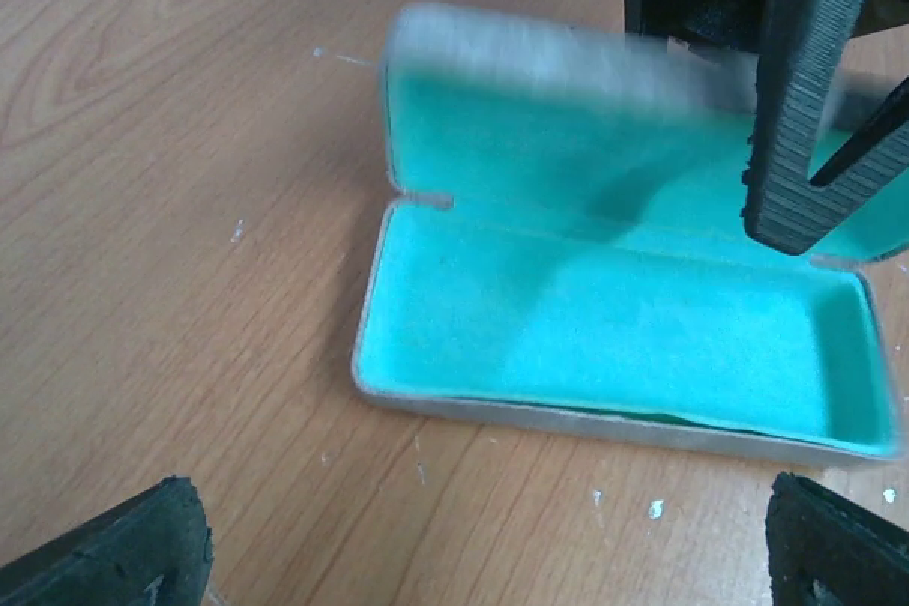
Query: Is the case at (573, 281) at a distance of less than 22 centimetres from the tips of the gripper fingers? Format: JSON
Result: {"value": true}
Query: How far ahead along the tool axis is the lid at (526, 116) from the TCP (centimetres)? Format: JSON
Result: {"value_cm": 8}
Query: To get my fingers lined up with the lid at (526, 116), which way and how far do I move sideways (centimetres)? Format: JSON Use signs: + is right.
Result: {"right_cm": 1}
